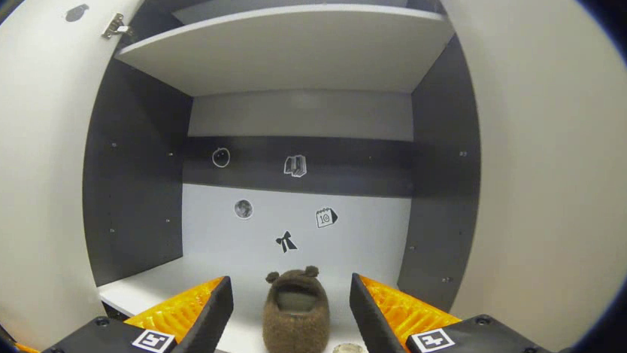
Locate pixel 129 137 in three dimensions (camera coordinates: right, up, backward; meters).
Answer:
(-0.332, 0.084, -0.338)

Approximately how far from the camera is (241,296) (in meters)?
0.377

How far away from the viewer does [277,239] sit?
0.487 meters

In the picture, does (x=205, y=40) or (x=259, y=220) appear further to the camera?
(x=259, y=220)

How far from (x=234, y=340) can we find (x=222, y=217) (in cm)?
32.2

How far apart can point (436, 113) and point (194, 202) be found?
53.4 centimetres

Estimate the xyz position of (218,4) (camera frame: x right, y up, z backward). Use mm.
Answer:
(-178, 395, -332)

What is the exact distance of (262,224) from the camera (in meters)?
0.492

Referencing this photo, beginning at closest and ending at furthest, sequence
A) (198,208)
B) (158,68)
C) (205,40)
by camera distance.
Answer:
1. (205,40)
2. (158,68)
3. (198,208)

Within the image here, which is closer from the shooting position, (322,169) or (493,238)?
(493,238)

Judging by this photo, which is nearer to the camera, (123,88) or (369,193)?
(123,88)

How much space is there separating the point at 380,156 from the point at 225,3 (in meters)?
0.479

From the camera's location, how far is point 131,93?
32.1 centimetres

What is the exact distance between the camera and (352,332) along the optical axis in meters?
0.268

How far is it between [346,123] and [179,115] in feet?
1.257

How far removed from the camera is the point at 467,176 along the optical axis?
0.218m

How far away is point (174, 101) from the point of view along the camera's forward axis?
0.452m

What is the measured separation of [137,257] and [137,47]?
42.9cm

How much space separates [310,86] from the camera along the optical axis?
465 mm

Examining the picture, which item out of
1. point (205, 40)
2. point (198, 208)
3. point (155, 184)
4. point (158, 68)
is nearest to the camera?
point (205, 40)

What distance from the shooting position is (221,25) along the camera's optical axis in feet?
0.762

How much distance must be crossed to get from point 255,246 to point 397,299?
0.432 meters

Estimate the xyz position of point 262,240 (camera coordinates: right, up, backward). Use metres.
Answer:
(-0.108, -0.156, -0.490)
